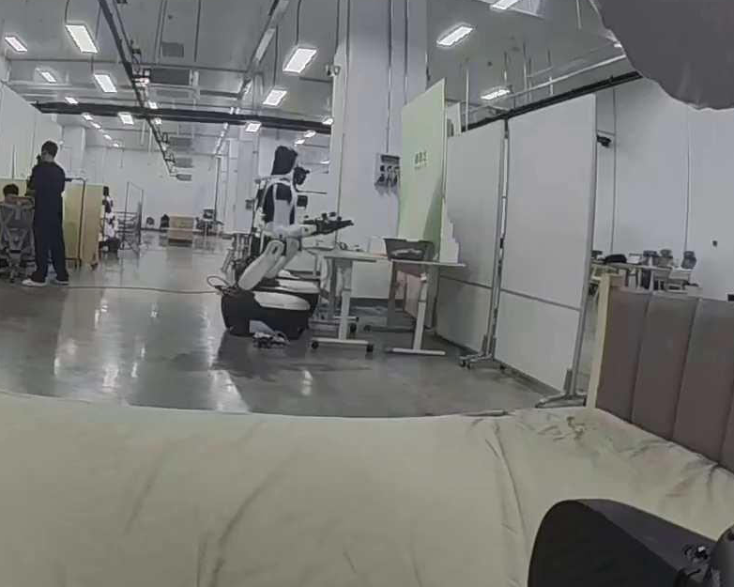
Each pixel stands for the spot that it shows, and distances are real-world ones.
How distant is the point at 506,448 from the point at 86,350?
10.133 ft

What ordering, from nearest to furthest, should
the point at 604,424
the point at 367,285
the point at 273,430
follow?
the point at 273,430, the point at 604,424, the point at 367,285

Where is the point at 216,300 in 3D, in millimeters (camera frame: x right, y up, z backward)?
(-1718, -88, -5955)

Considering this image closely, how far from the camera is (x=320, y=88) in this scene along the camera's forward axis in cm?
839.3

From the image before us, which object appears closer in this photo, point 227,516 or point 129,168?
point 227,516

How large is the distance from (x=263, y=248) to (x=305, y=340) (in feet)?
2.768

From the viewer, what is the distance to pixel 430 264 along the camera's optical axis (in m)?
4.117

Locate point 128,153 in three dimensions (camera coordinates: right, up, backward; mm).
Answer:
(-3618, 2150, -7394)

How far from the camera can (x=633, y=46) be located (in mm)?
1473

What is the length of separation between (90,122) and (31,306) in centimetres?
407.3

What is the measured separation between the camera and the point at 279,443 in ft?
3.498

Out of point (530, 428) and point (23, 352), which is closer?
point (530, 428)

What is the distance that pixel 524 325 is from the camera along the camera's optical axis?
359.9cm

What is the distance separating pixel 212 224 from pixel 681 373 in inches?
288.21

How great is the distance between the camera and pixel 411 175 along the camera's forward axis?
4719 millimetres

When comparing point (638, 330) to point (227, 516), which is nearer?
point (227, 516)

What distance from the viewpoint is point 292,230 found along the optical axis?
13.808 feet

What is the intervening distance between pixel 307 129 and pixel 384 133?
2.044m

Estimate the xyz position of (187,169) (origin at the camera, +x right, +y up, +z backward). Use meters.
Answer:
(-2.738, 1.917, -7.731)

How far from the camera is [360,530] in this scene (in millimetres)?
763

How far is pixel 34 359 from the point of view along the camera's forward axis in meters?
2.922

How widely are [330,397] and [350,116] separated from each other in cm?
441.8

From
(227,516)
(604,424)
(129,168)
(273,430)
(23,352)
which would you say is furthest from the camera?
(129,168)
